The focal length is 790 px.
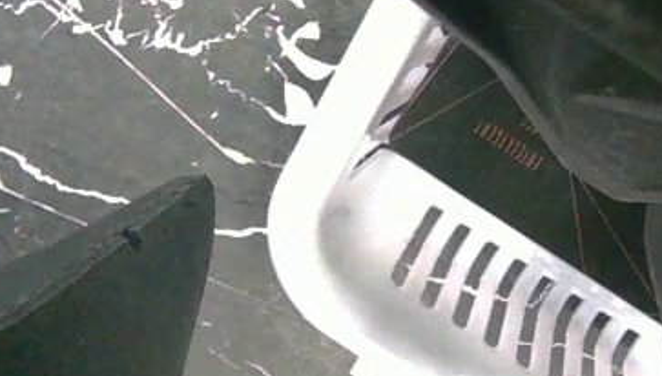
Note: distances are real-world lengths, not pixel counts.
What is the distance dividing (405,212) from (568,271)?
38 mm

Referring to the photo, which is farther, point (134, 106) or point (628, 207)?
point (134, 106)

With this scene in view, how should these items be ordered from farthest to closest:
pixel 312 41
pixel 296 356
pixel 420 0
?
1. pixel 296 356
2. pixel 312 41
3. pixel 420 0

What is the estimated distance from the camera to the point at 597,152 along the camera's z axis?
0.11 metres

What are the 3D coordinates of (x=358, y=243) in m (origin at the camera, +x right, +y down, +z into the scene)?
(0.005, 0.010, 0.146)

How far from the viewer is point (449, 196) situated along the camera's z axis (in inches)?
6.35

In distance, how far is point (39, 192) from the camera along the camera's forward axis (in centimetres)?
20.6

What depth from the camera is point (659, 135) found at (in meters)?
0.09

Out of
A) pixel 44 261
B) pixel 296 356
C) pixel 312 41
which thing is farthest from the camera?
pixel 296 356

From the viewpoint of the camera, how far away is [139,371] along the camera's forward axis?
0.12m

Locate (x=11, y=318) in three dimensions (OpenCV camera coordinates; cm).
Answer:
(-3.3, 1.3, 9.0)

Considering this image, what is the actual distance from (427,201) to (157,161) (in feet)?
0.23

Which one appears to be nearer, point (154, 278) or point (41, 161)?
point (154, 278)

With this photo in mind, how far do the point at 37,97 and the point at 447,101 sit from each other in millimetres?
104

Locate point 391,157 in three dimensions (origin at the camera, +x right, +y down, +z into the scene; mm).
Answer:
(12, -6, 157)

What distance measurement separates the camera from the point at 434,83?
149 millimetres

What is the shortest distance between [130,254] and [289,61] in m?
0.07

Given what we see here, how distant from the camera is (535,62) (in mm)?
93

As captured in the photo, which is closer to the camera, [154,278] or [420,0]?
[420,0]

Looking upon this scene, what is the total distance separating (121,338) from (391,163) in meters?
0.06

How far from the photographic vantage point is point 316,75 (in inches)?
6.95

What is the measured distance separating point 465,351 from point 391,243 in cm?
2.4

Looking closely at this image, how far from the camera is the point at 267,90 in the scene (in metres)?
0.18
